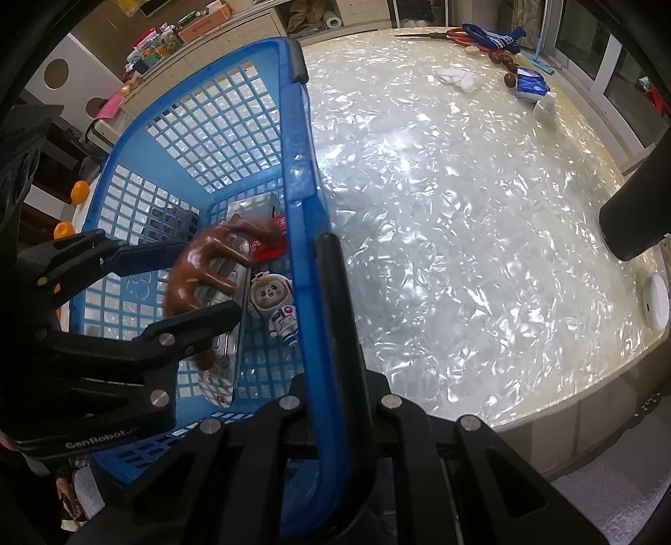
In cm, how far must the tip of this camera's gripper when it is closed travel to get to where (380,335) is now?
7.0

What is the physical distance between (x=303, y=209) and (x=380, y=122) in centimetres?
23.8

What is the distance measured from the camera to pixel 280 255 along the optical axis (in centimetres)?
21.5

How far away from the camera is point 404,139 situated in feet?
0.741

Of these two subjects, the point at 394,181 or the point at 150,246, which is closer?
the point at 150,246

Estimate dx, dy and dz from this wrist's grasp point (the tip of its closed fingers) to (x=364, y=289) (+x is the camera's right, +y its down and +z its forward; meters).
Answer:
(0.019, -0.034, 0.074)

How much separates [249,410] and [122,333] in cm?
12.4

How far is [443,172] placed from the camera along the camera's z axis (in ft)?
0.684

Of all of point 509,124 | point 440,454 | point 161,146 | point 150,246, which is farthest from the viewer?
point 509,124

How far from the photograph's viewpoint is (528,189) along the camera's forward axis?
18.5 centimetres

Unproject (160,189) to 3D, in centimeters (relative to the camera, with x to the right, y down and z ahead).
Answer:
(-18.1, -9.8, 20.2)

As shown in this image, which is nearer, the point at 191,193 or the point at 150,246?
the point at 150,246

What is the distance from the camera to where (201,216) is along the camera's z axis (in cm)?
25.6

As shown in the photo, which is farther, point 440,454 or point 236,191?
point 236,191

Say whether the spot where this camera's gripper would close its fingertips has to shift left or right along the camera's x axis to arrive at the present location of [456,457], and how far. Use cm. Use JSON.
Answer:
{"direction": "right", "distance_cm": 3.4}

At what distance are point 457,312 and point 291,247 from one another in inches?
6.18

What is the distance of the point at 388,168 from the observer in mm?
222

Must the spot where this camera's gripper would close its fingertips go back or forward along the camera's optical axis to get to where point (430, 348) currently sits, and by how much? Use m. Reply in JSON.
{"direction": "forward", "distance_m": 0.052}

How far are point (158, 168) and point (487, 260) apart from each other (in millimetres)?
311

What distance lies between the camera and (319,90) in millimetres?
274

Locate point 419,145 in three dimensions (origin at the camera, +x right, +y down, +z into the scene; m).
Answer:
(0.081, -0.141, 0.221)

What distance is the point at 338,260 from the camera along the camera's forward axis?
0.063 meters

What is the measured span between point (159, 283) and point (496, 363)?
0.290m

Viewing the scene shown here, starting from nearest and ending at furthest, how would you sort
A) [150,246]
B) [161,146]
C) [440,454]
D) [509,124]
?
[440,454] → [150,246] → [161,146] → [509,124]

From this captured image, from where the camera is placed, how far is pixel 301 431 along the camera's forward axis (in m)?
0.068

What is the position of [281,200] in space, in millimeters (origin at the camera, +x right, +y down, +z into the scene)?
(-55, -84, 236)

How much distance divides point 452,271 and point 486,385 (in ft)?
0.309
